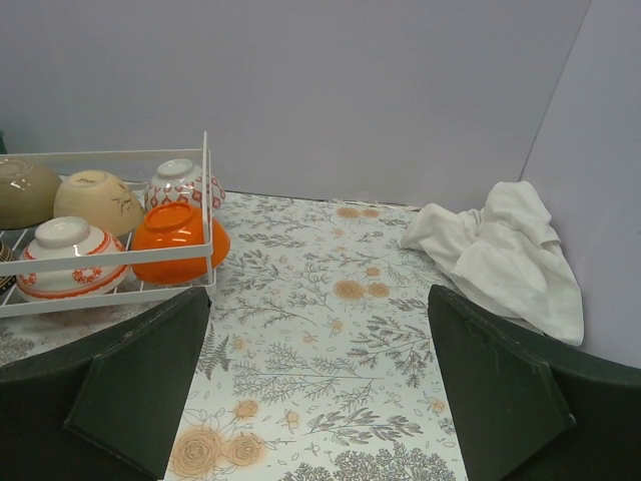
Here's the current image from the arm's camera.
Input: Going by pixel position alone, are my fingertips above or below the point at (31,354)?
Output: Above.
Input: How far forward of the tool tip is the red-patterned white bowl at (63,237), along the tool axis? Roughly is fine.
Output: 181 mm.
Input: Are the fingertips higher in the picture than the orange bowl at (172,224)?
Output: No.
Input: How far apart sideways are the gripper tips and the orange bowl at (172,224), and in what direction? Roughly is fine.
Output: 162 mm to the left.
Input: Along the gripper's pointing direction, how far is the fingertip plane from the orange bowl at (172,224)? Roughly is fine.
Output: 211 mm.
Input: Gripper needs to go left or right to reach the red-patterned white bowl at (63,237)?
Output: Left.
